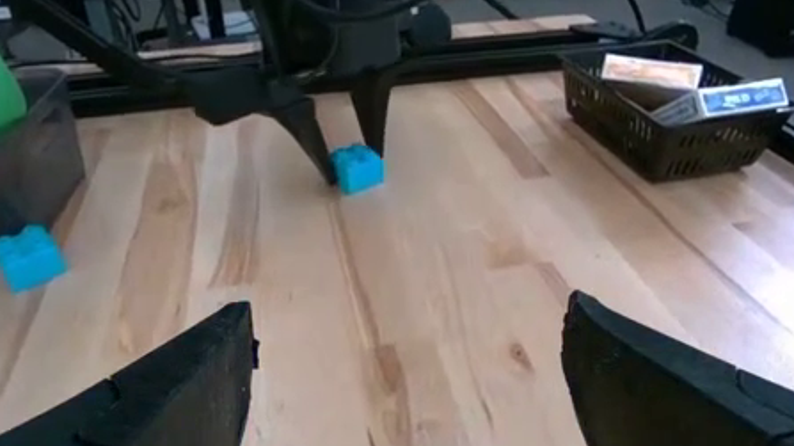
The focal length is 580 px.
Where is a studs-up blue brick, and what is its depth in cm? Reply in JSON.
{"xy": [29, 254], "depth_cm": 34.7}
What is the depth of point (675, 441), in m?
0.07
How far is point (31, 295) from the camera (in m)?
0.34
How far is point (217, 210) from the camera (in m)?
0.41
